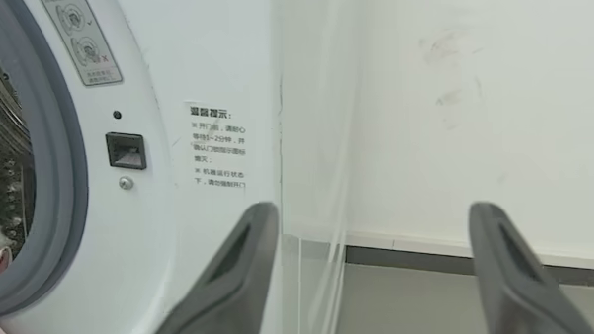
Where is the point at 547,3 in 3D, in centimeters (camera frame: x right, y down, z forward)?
(40.8, -27.1, 76.0)

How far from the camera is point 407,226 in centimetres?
97.8

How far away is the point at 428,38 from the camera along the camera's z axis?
2.718 feet

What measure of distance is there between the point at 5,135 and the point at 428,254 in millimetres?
765

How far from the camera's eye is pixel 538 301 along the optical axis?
76mm

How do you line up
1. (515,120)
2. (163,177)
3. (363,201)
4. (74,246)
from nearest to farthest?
1. (163,177)
2. (74,246)
3. (515,120)
4. (363,201)

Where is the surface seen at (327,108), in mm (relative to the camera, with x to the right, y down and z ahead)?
(28, -53, 443)

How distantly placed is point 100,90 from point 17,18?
5.7 cm

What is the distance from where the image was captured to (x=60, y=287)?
382 millimetres

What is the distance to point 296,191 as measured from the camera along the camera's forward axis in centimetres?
32.6

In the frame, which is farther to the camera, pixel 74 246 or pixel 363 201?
pixel 363 201

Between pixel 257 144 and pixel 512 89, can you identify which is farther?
pixel 512 89

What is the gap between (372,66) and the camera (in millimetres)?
871

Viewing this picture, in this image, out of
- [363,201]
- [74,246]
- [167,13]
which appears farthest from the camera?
[363,201]

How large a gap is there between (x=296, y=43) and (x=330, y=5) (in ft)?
0.459

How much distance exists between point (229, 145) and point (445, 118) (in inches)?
26.60

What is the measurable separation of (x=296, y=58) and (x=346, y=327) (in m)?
0.673

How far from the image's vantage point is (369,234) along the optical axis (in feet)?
3.294

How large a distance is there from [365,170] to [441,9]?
0.327 metres

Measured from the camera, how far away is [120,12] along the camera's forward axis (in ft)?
0.863

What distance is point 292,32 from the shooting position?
0.890ft

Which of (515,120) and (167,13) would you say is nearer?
(167,13)

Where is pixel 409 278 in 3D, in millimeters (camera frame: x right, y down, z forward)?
(232, 228, 981)
